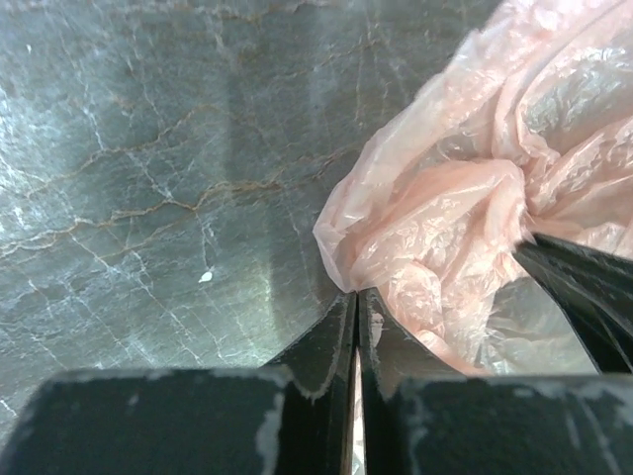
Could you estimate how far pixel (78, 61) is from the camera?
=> 4.8 inches
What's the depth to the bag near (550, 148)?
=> 7.0 inches
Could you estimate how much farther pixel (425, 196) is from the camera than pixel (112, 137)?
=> 1.1 inches
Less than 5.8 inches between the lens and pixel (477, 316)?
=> no
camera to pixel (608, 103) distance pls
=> 7.2 inches
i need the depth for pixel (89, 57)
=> 4.9 inches
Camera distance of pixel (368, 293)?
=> 5.2 inches
